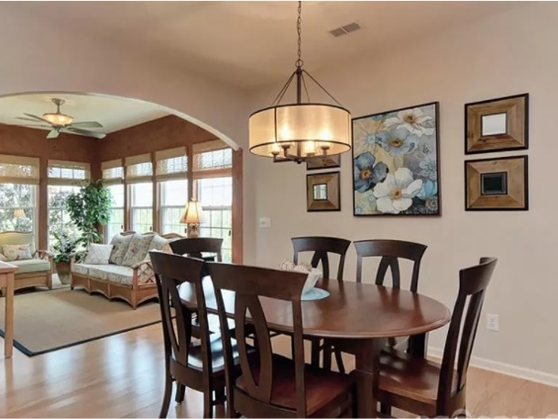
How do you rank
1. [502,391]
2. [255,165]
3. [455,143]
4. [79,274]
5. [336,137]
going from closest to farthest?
[336,137] < [502,391] < [455,143] < [255,165] < [79,274]

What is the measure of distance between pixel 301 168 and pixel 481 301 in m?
2.77

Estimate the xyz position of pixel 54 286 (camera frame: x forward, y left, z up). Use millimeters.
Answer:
(6462, 3874, -1328)

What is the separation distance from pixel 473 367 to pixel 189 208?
12.6 feet

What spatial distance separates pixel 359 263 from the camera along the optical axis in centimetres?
275

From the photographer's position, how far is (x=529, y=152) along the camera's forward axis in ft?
9.18

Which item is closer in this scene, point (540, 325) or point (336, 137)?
point (336, 137)

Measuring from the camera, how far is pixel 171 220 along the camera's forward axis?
6.65m

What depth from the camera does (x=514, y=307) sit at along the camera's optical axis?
288cm

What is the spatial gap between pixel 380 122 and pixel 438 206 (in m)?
0.96

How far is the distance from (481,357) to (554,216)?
1.25 meters

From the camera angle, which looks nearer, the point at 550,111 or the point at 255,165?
the point at 550,111

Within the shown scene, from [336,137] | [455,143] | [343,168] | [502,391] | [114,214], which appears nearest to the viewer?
[336,137]

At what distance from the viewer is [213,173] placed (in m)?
5.81

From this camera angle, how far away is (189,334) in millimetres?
2103

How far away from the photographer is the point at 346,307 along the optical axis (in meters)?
1.98

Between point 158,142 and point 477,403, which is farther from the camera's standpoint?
point 158,142

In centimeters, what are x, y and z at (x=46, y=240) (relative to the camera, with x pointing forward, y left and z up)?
(737, 458, -61)

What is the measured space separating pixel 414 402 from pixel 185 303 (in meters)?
1.25

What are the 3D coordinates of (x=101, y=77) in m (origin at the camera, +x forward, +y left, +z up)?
(3.33, 1.58, 1.17)

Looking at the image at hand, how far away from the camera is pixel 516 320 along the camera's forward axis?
9.45 ft

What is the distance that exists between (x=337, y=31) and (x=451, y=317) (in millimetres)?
2484

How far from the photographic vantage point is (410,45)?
3375 millimetres
